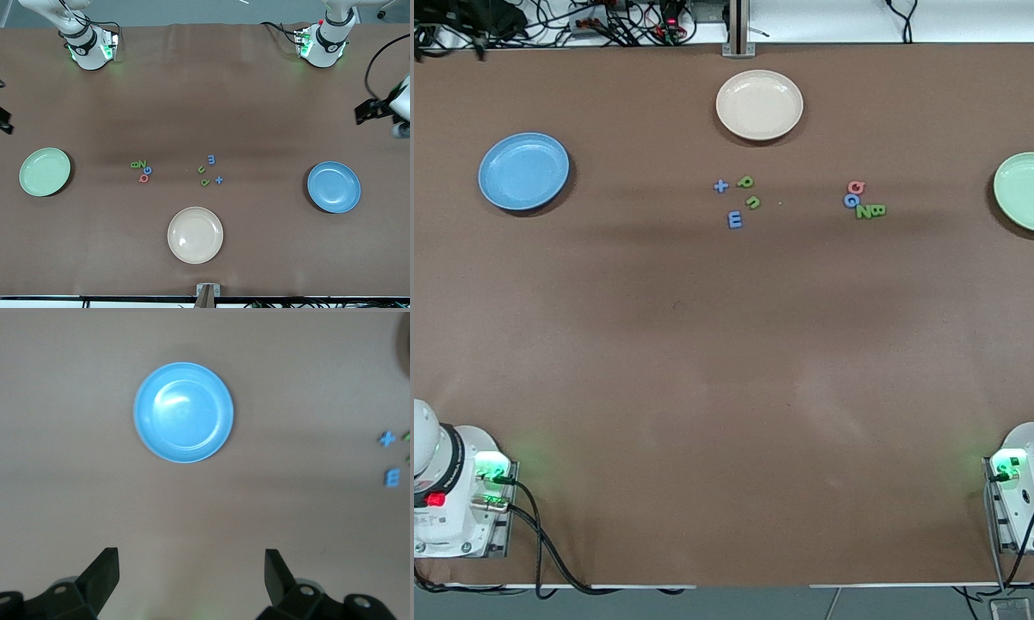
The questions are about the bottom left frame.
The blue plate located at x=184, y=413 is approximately 20 centimetres in width.
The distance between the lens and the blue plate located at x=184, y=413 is 52 centimetres.
